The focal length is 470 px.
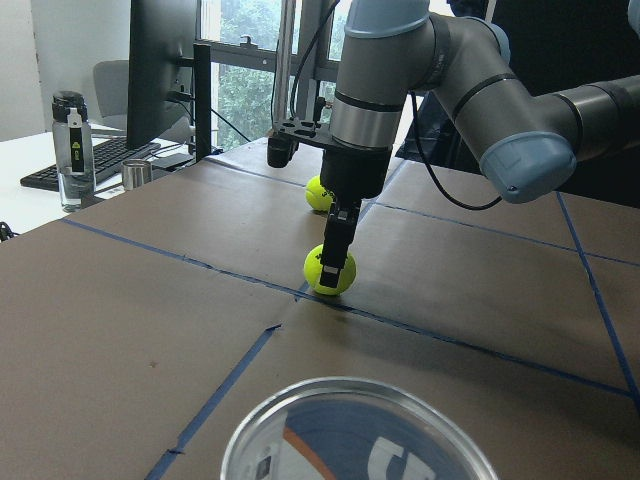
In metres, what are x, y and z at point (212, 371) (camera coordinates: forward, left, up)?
(0.456, 0.106, -0.126)

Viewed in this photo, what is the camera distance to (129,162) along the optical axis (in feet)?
2.97

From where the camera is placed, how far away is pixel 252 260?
0.67 m

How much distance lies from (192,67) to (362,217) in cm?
61.5

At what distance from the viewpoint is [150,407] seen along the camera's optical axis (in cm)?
40.6

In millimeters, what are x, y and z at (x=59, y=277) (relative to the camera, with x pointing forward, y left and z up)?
(568, 319, -43)

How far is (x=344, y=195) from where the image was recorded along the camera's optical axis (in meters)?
0.50

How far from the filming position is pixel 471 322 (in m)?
0.59

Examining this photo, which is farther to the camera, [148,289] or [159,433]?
[148,289]

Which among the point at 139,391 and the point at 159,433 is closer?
the point at 159,433

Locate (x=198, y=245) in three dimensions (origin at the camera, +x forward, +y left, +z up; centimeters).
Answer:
(68.8, 18.0, -0.4)

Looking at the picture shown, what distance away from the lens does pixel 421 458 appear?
39.3 centimetres

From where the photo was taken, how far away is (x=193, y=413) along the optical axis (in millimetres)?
407

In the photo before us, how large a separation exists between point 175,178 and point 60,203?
237mm

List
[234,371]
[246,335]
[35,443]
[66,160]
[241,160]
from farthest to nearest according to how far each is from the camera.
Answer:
1. [241,160]
2. [66,160]
3. [246,335]
4. [234,371]
5. [35,443]

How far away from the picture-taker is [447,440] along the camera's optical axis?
41.4 cm

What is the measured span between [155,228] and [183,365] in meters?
0.32

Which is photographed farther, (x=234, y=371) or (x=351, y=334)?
(x=351, y=334)

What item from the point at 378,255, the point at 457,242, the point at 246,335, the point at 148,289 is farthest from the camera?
the point at 457,242

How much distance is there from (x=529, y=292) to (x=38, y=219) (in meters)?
0.87

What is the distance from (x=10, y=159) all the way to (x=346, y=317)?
3.385 ft

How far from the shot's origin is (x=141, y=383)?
430mm

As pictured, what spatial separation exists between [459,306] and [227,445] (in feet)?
1.21
